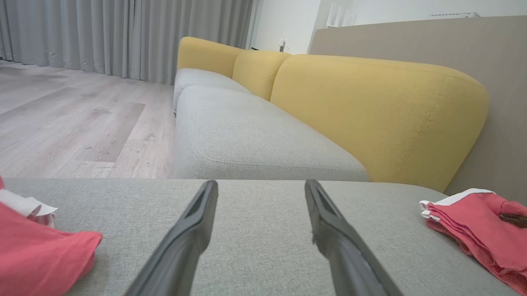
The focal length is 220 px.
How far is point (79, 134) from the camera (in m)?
1.182
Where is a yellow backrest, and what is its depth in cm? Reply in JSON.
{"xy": [398, 110], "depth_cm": 67.4}
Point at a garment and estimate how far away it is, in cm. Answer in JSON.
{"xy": [29, 258], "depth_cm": 12.7}
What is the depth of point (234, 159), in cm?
53.1
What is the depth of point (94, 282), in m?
0.160
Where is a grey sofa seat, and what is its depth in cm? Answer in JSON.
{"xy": [242, 141], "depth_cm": 59.0}
